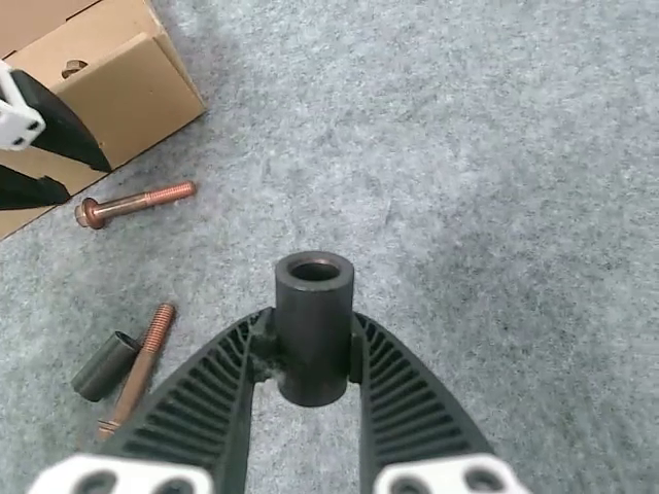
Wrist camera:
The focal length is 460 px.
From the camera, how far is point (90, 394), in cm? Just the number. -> 24.1
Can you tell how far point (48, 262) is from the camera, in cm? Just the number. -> 29.8
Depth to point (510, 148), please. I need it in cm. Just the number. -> 25.8
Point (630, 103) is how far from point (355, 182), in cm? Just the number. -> 15.5
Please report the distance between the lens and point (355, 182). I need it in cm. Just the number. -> 27.1
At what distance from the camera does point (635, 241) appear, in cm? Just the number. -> 22.4
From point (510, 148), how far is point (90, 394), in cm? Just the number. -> 25.9
